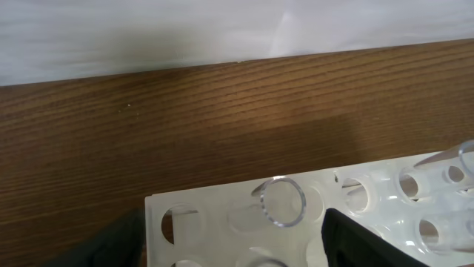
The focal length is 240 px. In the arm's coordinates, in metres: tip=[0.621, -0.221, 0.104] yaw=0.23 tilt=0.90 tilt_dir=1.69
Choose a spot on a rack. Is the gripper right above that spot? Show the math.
Rack: at (222, 215)
Spot straight below the gripper: (229, 225)
Gap right in the image ~ -0.004 m
Gap up in the image ~ 0.004 m
Image right, in the arm's axes = (cos(yaw), sin(yaw)) = (cos(0.23), sin(0.23)) = (0.974, 0.228)
Image up, in the arm's axes = (-sin(yaw), cos(yaw)) = (-0.228, 0.974)
Move = gap right * image right + gap up * image up = -0.004 * (0.974, 0.228) + 0.004 * (-0.228, 0.974) = (-0.005, 0.003) m
Target = tip + move = (0.621, -0.221) + (-0.005, 0.003) = (0.616, -0.218) m
Length of the move = sqrt((-0.005)**2 + 0.003**2) = 0.006 m
Lined up (within 0.02 m)? 0.006 < 0.02, so yes
